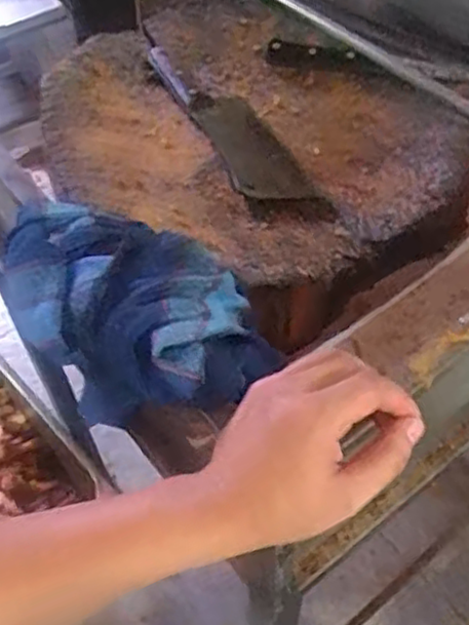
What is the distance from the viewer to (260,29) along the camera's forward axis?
3.261ft

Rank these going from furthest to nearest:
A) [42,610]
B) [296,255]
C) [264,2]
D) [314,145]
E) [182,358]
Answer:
[264,2], [314,145], [296,255], [182,358], [42,610]

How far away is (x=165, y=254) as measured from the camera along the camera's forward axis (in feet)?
1.63

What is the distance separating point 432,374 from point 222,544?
182 mm

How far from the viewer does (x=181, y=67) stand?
3.181 feet

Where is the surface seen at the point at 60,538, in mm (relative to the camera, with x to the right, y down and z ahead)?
(-93, 120, 378)

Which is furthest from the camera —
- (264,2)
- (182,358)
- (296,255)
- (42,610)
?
(264,2)

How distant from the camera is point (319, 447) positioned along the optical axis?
0.37 m

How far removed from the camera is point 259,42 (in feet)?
3.25

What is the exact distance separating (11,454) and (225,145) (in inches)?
22.59

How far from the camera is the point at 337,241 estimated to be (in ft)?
2.57

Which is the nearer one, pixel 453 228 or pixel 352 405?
pixel 352 405

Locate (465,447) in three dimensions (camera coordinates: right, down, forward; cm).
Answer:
(23.6, 13.9, 71.6)

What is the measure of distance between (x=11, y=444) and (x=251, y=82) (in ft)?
2.10

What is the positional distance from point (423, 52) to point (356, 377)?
69.5cm

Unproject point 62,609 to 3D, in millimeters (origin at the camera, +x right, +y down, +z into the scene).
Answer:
(-91, 157, 375)

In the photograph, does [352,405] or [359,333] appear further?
[359,333]

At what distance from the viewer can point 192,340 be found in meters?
0.45

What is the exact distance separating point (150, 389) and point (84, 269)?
4.19 inches

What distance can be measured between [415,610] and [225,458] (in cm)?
108.8

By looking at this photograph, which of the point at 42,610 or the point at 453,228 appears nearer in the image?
the point at 42,610

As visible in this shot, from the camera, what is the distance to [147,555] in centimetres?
38.3

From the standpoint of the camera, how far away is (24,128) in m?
2.23
